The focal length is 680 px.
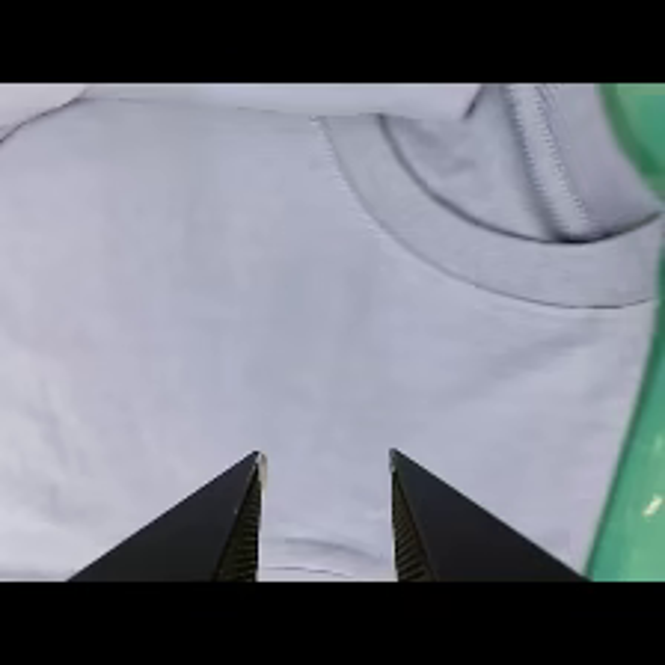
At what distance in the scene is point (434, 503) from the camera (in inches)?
5.40

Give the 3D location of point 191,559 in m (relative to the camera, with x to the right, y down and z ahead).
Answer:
(-0.016, 0.031, 0.111)

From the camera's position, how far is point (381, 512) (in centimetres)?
33.0

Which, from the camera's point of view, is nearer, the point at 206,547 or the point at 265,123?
the point at 206,547

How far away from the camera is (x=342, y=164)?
0.280 metres

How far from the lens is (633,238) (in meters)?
0.253

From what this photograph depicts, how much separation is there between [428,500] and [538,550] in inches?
1.08

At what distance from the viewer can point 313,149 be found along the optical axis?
0.924 feet

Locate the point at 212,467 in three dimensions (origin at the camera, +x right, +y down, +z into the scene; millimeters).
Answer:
(-40, 52, 357)

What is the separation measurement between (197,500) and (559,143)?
194mm

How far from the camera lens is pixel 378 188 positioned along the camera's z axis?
10.91 inches

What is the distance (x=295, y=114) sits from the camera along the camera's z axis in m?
0.280

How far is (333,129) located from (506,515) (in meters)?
0.186

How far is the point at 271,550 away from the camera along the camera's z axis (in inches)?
14.27

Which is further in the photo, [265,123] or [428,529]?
[265,123]

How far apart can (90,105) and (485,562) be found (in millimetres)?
280

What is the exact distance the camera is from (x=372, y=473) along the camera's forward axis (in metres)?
0.324

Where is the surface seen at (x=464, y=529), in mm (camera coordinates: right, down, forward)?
(32, 29, 123)

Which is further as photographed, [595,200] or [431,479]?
[595,200]

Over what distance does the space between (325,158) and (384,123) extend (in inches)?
1.10
